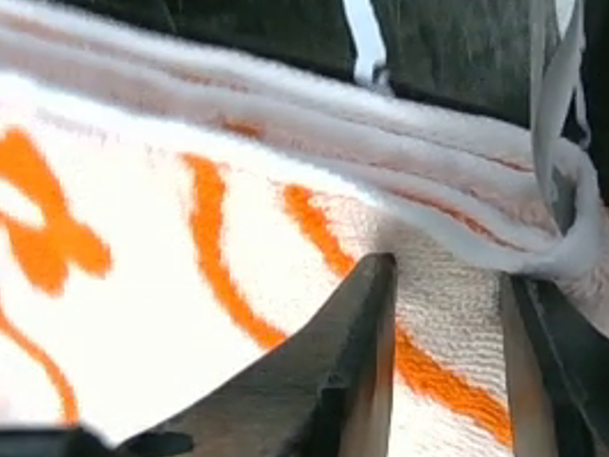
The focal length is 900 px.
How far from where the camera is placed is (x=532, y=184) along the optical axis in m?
0.13

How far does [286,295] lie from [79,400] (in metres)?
0.09

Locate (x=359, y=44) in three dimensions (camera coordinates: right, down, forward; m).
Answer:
(0.009, -0.030, 0.145)

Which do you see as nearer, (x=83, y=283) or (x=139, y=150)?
(x=139, y=150)

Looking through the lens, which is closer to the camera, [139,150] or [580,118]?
[580,118]

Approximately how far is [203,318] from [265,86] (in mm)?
55

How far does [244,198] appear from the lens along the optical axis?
161 mm

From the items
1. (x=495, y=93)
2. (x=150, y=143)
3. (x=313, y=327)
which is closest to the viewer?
(x=313, y=327)

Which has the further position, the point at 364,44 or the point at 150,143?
the point at 150,143

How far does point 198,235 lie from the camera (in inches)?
6.88

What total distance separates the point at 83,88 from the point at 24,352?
0.09 m

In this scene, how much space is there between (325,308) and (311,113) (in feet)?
0.14

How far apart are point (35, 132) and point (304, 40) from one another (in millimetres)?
63

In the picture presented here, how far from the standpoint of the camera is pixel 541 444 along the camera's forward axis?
0.10 m

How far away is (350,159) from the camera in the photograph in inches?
5.82

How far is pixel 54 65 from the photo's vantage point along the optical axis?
17.7cm

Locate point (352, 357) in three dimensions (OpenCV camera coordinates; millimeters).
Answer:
(6, 14, 103)

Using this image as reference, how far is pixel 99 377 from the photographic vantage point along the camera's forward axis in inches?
8.92

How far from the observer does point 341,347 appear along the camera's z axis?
0.10 m

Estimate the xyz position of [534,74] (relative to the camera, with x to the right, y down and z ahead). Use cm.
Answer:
(3.4, -2.3, 12.8)

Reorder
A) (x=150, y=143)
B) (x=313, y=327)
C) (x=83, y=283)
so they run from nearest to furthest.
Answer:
(x=313, y=327)
(x=150, y=143)
(x=83, y=283)

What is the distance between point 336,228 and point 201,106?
0.110 feet

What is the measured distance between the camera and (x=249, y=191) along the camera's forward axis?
16.0cm
